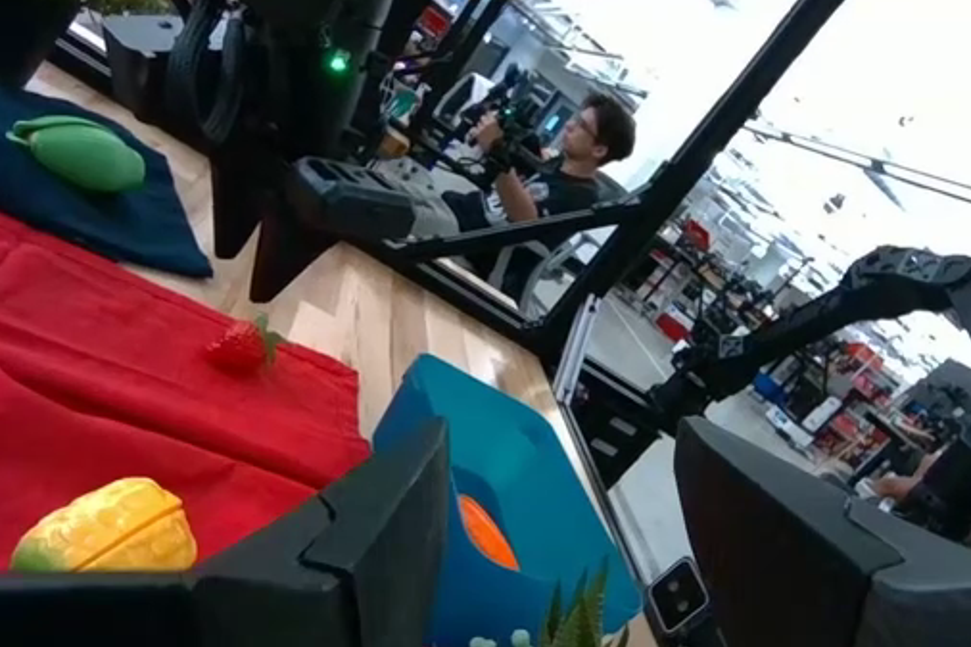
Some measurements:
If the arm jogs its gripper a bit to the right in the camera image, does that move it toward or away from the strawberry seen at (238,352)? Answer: Away from
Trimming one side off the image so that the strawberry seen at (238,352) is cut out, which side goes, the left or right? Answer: Left
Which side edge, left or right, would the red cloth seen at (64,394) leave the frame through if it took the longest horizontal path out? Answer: Right
